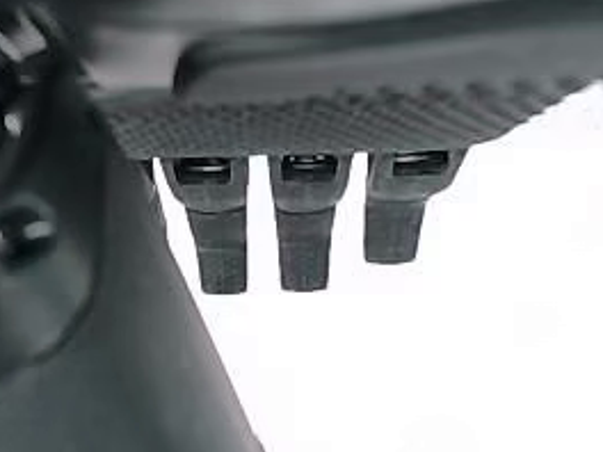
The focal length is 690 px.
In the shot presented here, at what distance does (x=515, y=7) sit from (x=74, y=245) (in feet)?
0.132

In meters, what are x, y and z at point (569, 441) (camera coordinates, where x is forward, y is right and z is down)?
(0.533, 0.205, 0.167)

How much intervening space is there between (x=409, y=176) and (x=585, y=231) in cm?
49.5

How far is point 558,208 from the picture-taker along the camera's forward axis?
59.5 centimetres

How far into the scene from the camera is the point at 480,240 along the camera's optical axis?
0.615 meters

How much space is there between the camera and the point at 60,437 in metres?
0.057

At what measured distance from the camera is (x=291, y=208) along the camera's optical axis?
0.152m

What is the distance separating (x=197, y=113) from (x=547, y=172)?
57.6cm

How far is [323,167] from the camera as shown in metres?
0.134

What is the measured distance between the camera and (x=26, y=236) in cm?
5.4

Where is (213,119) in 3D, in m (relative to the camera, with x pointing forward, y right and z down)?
(0.079, -0.010, -0.012)

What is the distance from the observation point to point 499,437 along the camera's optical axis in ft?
1.818

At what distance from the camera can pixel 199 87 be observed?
0.068 metres

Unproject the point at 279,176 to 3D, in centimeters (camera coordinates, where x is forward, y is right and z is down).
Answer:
(13.7, -0.5, -0.9)

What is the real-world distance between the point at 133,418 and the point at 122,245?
0.054ft

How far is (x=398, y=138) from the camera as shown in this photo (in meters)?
0.087

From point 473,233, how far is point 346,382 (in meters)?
0.171
